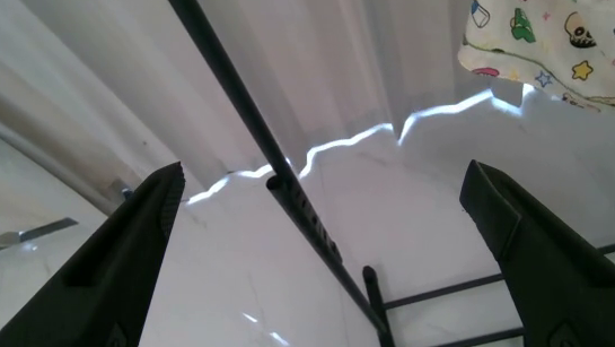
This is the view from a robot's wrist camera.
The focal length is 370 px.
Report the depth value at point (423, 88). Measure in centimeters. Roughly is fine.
125 cm
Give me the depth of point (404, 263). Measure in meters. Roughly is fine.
1.09 m
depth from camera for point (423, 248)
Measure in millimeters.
1105 mm
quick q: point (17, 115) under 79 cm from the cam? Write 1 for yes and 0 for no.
0
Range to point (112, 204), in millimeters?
1513 mm
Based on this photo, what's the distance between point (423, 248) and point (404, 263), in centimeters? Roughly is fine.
8 cm
